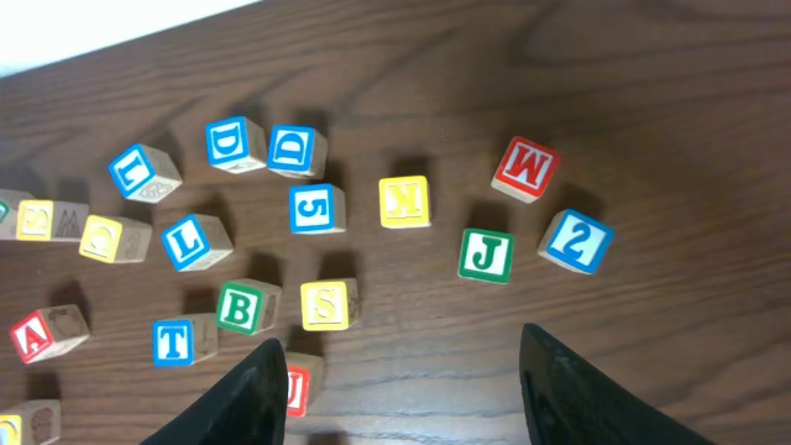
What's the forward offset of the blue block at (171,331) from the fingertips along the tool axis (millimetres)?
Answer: 142 millimetres from the fingertips.
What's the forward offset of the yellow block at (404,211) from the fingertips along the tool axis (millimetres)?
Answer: 159 millimetres from the fingertips.
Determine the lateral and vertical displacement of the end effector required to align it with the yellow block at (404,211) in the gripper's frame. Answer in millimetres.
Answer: It's 7 millimetres right and 28 millimetres down.
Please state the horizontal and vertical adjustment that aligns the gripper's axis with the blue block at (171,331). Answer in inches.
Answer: Move the gripper 5.9 inches left and 4.3 inches down.
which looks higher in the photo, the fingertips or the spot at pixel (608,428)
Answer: In the photo, the fingertips appear higher than the spot at pixel (608,428).
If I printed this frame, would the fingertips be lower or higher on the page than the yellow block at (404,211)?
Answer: The fingertips are lower in the frame.
